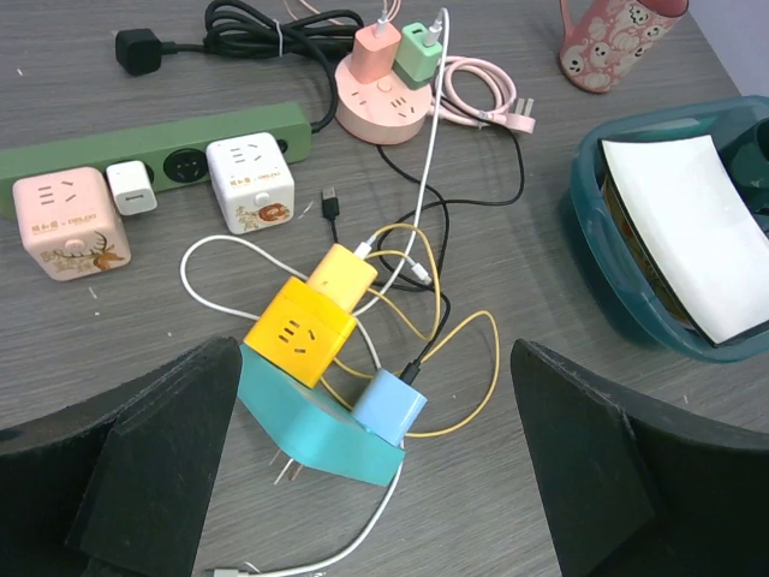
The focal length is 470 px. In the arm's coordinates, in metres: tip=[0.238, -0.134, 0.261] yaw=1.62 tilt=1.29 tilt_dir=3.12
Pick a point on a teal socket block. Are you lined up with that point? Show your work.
Teal socket block: at (306, 423)
Going straight down, the gripper lands at: (321, 410)
Gap right in the image ≈ -0.007 m
Gap up in the image ≈ -0.008 m
Image right, in the arm's axes = (cos(yaw), sin(yaw)) = (cos(1.62), sin(1.62)) = (-0.049, 0.999)
Image up, in the arm's axes = (-sin(yaw), cos(yaw)) = (-0.999, -0.049)
Move = gap right · image right + gap up · image up = -0.007 · (-0.049, 0.999) + (-0.008) · (-0.999, -0.049) = (0.008, -0.007) m
Goal = tip + move = (0.238, -0.134) + (0.008, -0.007) = (0.246, -0.141) m
Distance to move = √(0.008² + (-0.007)²) = 0.011 m
Lined up (within 0.02 m)? 0.011 < 0.02, so yes
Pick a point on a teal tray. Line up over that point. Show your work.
Teal tray: at (601, 241)
Going straight down, the gripper lands at: (321, 410)
Gap right in the image ≈ 0.245 m
Gap up in the image ≈ 0.161 m
Image right, in the arm's axes = (cos(yaw), sin(yaw)) = (cos(1.62), sin(1.62)) = (-0.049, 0.999)
Image up, in the arm's axes = (-sin(yaw), cos(yaw)) = (-0.999, -0.049)
Move = gap right · image right + gap up · image up = 0.245 · (-0.049, 0.999) + 0.161 · (-0.999, -0.049) = (-0.173, 0.237) m
Goal = tip + move = (0.238, -0.134) + (-0.173, 0.237) = (0.065, 0.103) m
Distance to move = √((-0.173)² + 0.237²) = 0.293 m
Lined up already (within 0.02 m)? 0.293 ≥ 0.02, so no
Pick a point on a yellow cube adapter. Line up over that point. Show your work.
Yellow cube adapter: at (298, 331)
Going straight down, the gripper lands at: (321, 410)
Gap right in the image ≈ -0.013 m
Gap up in the image ≈ 0.062 m
Image right, in the arm's axes = (cos(yaw), sin(yaw)) = (cos(1.62), sin(1.62)) = (-0.049, 0.999)
Image up, in the arm's axes = (-sin(yaw), cos(yaw)) = (-0.999, -0.049)
Move = gap right · image right + gap up · image up = -0.013 · (-0.049, 0.999) + 0.062 · (-0.999, -0.049) = (-0.061, -0.016) m
Goal = tip + move = (0.238, -0.134) + (-0.061, -0.016) = (0.177, -0.150) m
Distance to move = √((-0.061)² + (-0.016)²) = 0.063 m
Lined up already (within 0.02 m)? 0.063 ≥ 0.02, so no
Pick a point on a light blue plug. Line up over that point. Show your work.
Light blue plug: at (387, 408)
Going straight down, the gripper lands at: (321, 410)
Gap right in the image ≈ 0.055 m
Gap up in the image ≈ 0.013 m
Image right, in the arm's axes = (cos(yaw), sin(yaw)) = (cos(1.62), sin(1.62)) = (-0.049, 0.999)
Image up, in the arm's axes = (-sin(yaw), cos(yaw)) = (-0.999, -0.049)
Move = gap right · image right + gap up · image up = 0.055 · (-0.049, 0.999) + 0.013 · (-0.999, -0.049) = (-0.016, 0.054) m
Goal = tip + move = (0.238, -0.134) + (-0.016, 0.054) = (0.222, -0.080) m
Distance to move = √((-0.016)² + 0.054²) = 0.056 m
Lined up already (within 0.02 m)? 0.056 ≥ 0.02, so no
